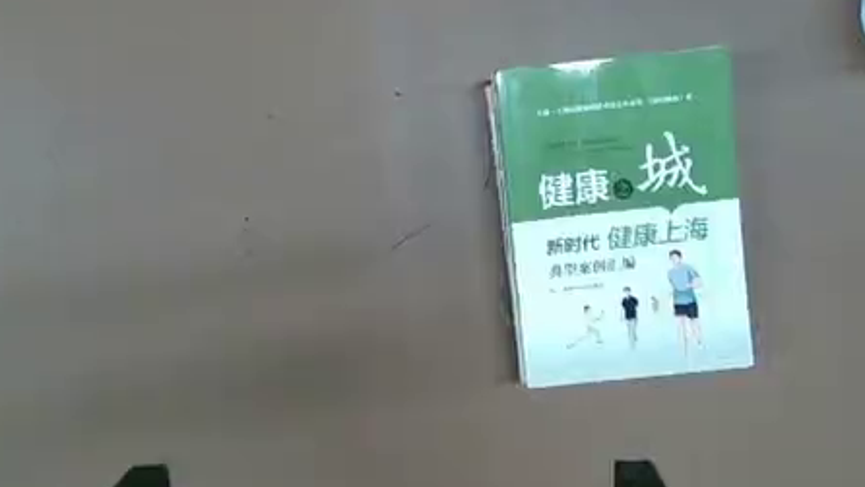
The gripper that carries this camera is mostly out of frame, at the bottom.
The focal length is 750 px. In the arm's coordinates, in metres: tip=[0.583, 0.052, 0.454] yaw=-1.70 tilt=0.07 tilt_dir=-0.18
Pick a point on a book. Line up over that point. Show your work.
Book: at (613, 150)
Where the gripper would land: (430, 244)
Offset right in the picture ≈ 0.137 m
Offset up in the picture ≈ 0.073 m
Picture right, in the arm's axes = (cos(yaw), sin(yaw)) = (cos(-1.70), sin(-1.70)) = (-0.129, -0.992)
Picture up, in the arm's axes = (-sin(yaw), cos(yaw)) = (0.992, -0.129)
Move = offset right * picture right + offset up * picture up = 0.137 * (-0.129, -0.992) + 0.073 * (0.992, -0.129) = (0.055, -0.145) m
Target = tip + move = (0.583, 0.052) + (0.055, -0.145) = (0.638, -0.093) m
Distance to move = sqrt(0.055^2 + (-0.145)^2) = 0.155 m
Lined up before moving (within 0.02 m)? 0.155 >= 0.02, so no
